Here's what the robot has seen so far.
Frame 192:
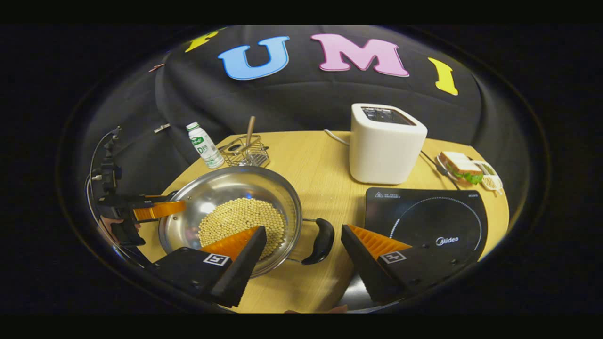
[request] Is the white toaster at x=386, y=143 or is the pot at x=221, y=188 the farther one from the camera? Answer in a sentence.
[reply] The pot is farther.
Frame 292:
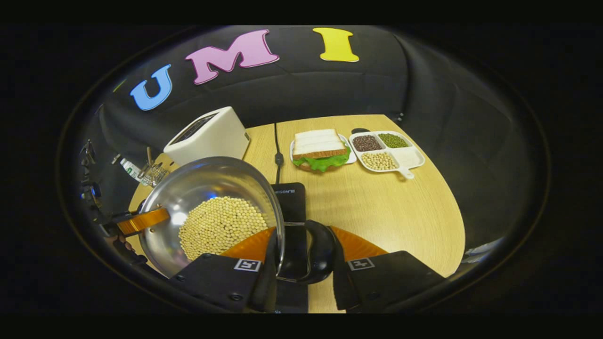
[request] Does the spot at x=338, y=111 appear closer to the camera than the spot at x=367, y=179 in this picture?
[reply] no
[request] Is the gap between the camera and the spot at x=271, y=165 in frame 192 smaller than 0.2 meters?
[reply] no
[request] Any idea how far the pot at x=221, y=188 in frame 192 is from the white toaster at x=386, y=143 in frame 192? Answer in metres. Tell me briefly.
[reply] Roughly 0.32 meters in a straight line.
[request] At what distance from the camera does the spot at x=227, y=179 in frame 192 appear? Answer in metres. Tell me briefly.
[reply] 0.26 meters from the camera.
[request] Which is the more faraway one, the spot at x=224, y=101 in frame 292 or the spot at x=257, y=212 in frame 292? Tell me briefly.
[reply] Looks like the spot at x=224, y=101 in frame 292.
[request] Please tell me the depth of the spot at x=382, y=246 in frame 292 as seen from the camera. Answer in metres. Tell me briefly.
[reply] Estimated at 0.17 meters.
